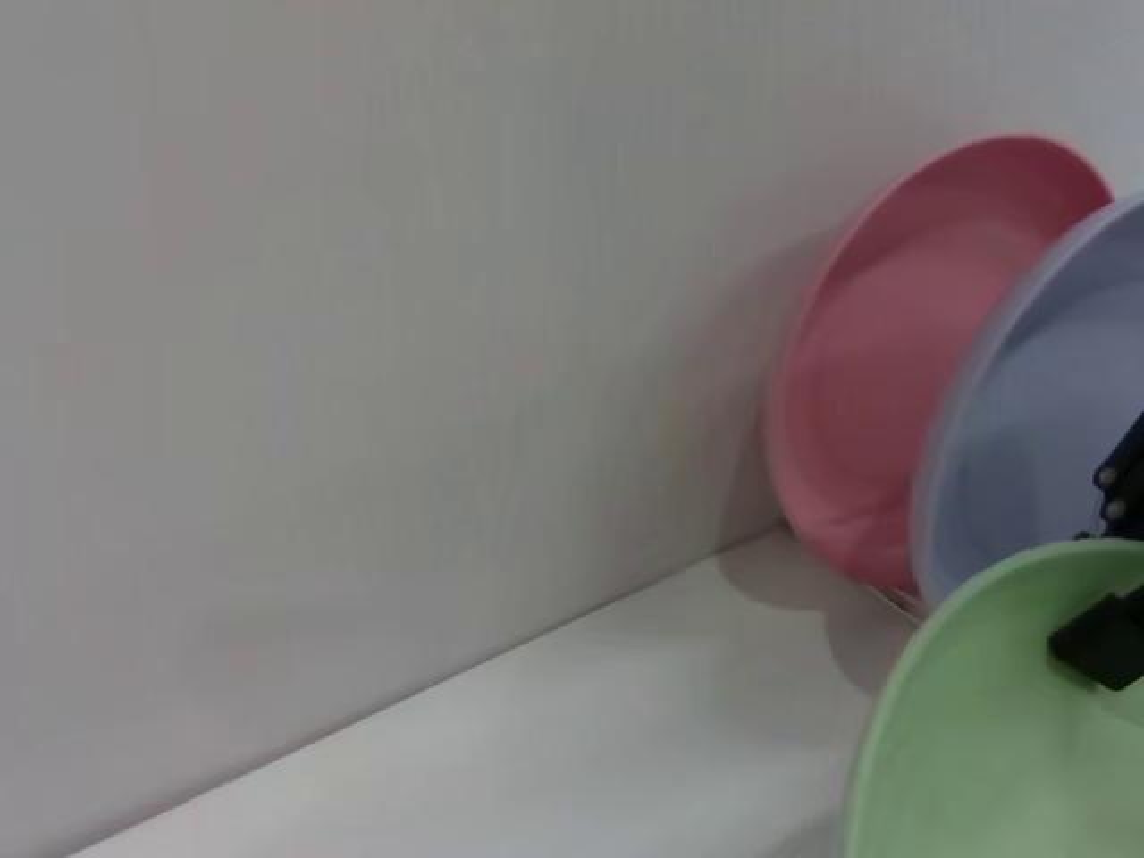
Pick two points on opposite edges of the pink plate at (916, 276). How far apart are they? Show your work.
Actual span ≈ 17.8 cm
Edges: (805, 540), (1015, 136)
Span in pixels = √((1015 − 805)² + (540 − 136)²) = 455 px
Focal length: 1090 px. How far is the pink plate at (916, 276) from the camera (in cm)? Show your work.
Depth = focal length × actual span ÷ span in pixels = 1090 × 17.8 ÷ 455 = 42.6 cm
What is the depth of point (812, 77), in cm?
43.8
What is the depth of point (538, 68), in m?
0.373
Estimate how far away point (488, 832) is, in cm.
43.9
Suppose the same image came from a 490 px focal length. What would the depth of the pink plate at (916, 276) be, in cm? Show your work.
Depth = focal length × actual span ÷ span in pixels = 490 × 17.8 ÷ 455 = 19.2 cm
